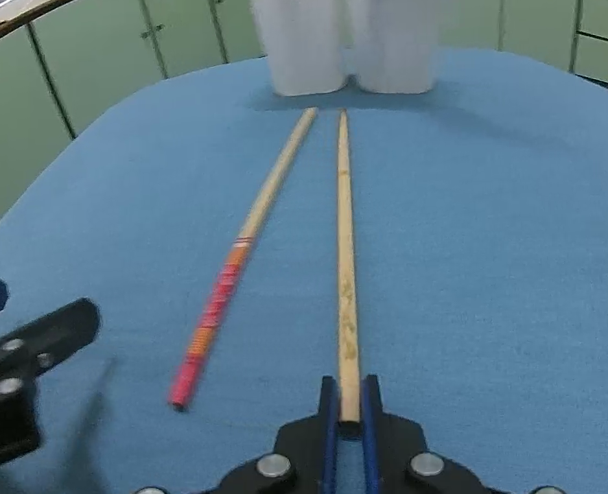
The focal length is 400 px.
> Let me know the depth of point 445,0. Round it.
about 1.57 meters
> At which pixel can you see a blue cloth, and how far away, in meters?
542,270, 0.15 meters
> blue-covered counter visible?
yep
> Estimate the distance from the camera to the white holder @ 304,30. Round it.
about 0.29 meters
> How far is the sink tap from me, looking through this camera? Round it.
The camera can't see the sink tap from here.
